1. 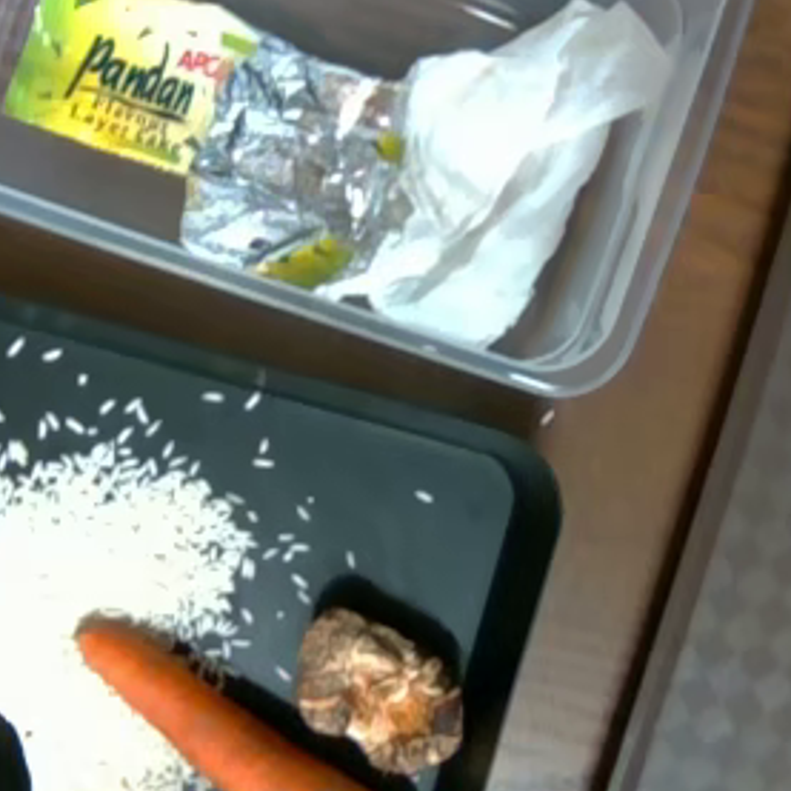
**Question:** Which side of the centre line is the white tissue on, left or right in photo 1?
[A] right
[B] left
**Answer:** [A] right

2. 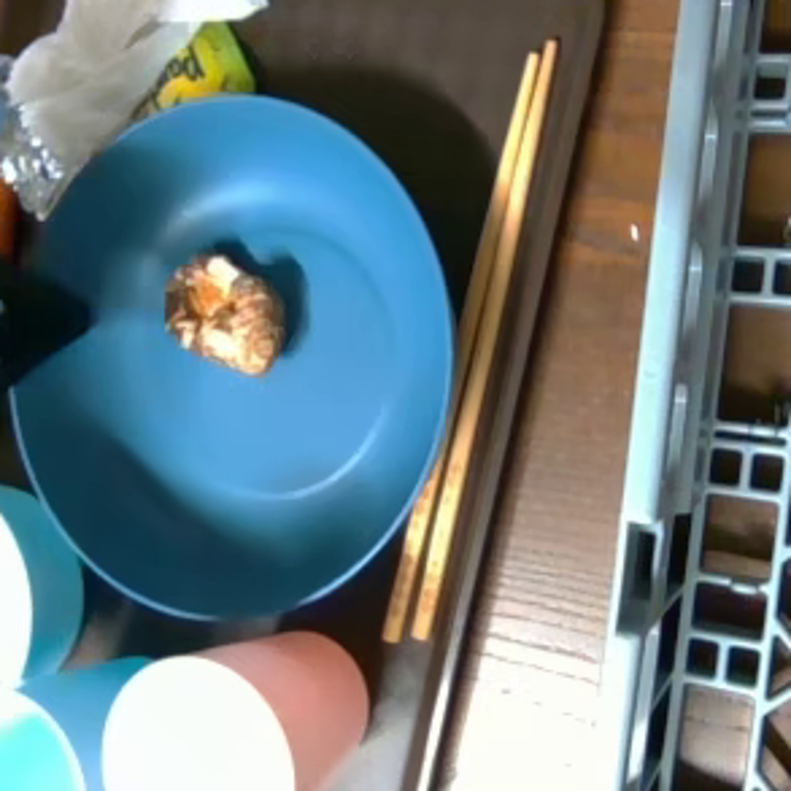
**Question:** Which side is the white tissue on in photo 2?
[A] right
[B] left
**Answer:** [B] left

